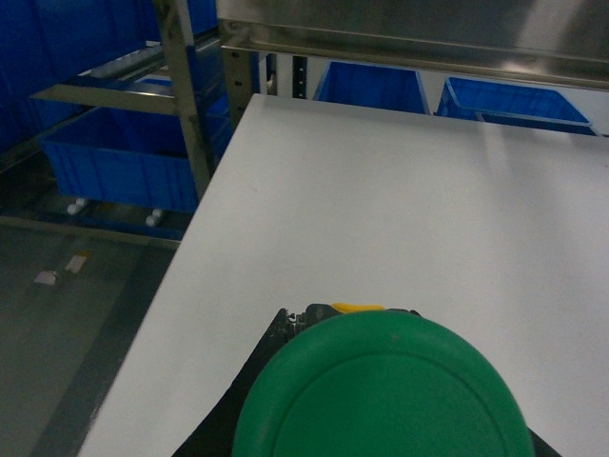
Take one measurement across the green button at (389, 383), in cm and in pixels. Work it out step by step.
Real size ≈ 4.6 cm
Endpoints: (253, 383), (505, 383)
Apparent size = 505 - 253 = 252 px
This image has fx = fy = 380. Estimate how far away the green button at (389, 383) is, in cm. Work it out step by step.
Depth = focal length * real size / apparent size = 380 * 4.6 / 252 = 6.9 cm
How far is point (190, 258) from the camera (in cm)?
35.6
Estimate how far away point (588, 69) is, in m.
0.439
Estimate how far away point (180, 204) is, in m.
1.062
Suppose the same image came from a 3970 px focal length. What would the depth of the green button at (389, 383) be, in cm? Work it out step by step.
Depth = focal length * real size / apparent size = 3970 * 4.6 / 252 = 72.5 cm
